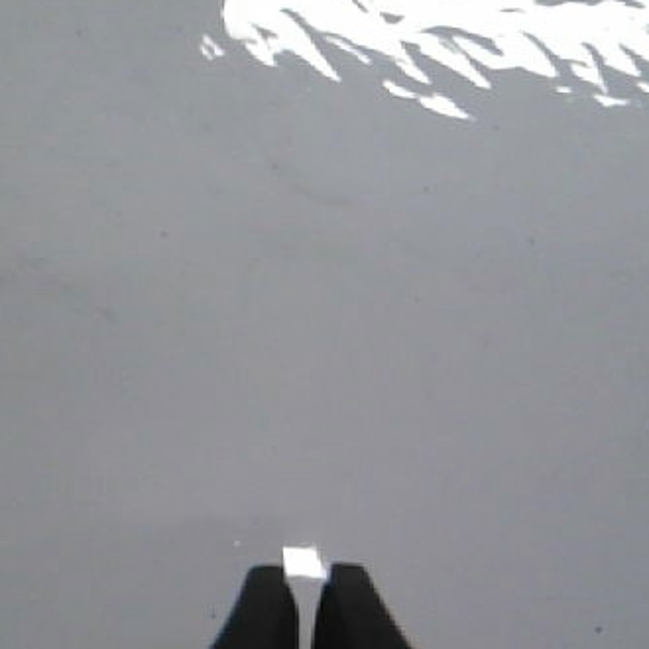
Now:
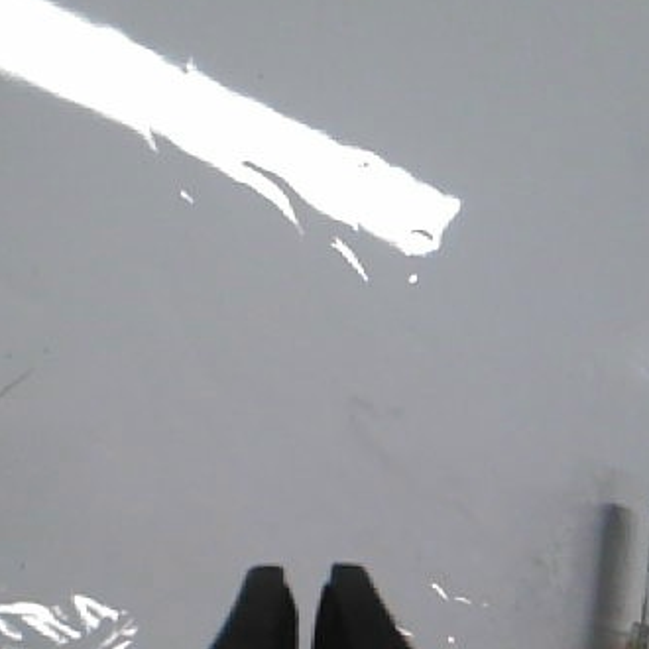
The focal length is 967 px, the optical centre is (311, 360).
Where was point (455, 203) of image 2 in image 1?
out of view
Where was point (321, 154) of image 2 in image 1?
out of view
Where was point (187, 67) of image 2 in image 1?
out of view
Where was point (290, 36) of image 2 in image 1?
out of view
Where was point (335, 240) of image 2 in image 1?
out of view
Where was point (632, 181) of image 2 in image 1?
out of view
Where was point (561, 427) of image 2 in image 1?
out of view
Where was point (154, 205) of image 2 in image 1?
out of view
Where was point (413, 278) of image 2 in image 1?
out of view
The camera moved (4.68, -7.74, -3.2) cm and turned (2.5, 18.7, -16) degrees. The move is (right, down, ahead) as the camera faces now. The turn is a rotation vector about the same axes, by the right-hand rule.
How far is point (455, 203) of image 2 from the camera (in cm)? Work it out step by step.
Match in image 1: out of view, so can't triangulate
Estimated depth ≈ 28.4 cm
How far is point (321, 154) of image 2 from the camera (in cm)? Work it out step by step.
Match in image 1: out of view, so can't triangulate
Estimated depth ≈ 26.4 cm
